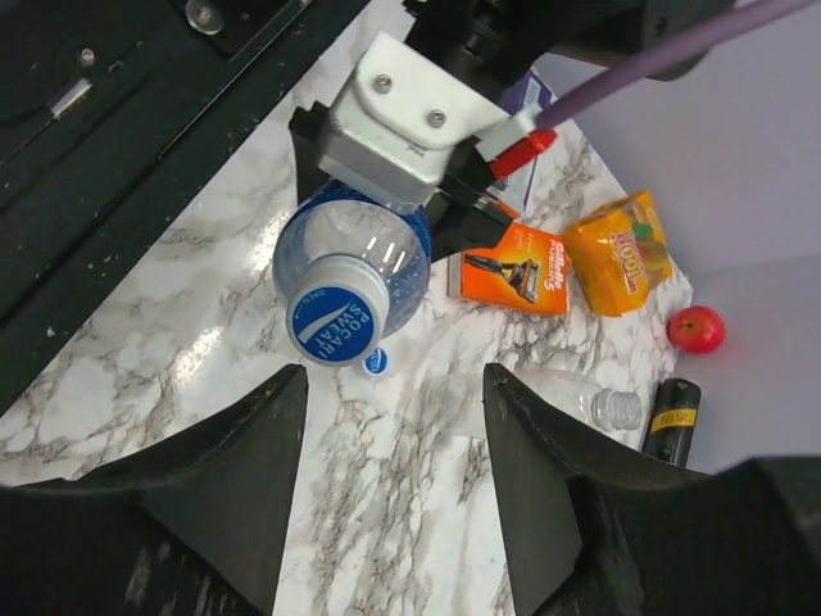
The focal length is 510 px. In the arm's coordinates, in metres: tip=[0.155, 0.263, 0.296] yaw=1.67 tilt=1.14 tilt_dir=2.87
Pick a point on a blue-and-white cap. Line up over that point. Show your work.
Blue-and-white cap: at (336, 325)
Going straight down, the gripper lands at: (168, 381)
Gap right in the image ≈ -0.014 m (as if seen from straight overhead; perspective puts the point's pixel right of the landing spot)
Gap up in the image ≈ 0.015 m
Image right, in the arm's axes = (cos(yaw), sin(yaw)) = (cos(1.67), sin(1.67)) = (-0.099, 0.995)
Image up, in the arm's axes = (-sin(yaw), cos(yaw)) = (-0.995, -0.099)
Move = gap right * image right + gap up * image up = -0.014 * (-0.099, 0.995) + 0.015 * (-0.995, -0.099) = (-0.014, -0.015) m
Target = tip + move = (0.155, 0.263) + (-0.014, -0.015) = (0.141, 0.248) m
Length of the move = sqrt((-0.014)^2 + (-0.015)^2) = 0.021 m
Lined up before moving (within 0.02 m)? 0.021 >= 0.02, so no
